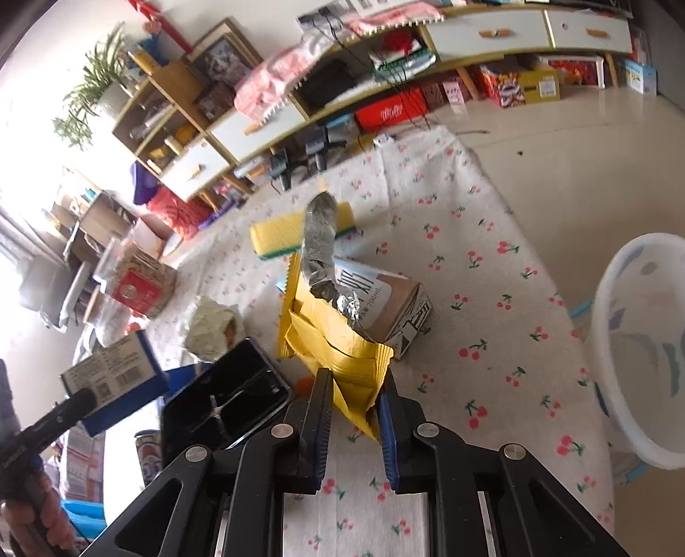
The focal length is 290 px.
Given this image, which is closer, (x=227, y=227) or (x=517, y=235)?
(x=517, y=235)

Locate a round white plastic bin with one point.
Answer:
[663,349]

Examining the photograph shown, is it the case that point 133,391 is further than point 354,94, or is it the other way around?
point 354,94

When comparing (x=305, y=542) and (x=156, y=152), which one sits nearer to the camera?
(x=305, y=542)

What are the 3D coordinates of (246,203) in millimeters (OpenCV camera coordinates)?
(-465, -370, 1297)

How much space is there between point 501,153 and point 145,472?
98.5cm

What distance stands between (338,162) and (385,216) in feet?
2.882

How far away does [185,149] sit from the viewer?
1.041 meters

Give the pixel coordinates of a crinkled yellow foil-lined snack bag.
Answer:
[334, 349]

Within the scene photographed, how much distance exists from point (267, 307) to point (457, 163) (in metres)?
0.253

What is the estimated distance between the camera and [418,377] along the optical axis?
6.83 inches

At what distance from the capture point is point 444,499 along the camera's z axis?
4.6 cm

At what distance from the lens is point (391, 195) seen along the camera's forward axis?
280mm

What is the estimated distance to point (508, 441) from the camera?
4.92 inches

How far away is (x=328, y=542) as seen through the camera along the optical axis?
0.433ft

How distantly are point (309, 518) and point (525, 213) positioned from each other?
666 millimetres

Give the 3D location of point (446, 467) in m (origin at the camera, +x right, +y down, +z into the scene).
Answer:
(0.026, 0.047, 0.057)

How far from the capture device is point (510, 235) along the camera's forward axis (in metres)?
0.199

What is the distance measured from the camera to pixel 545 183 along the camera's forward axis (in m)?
0.547
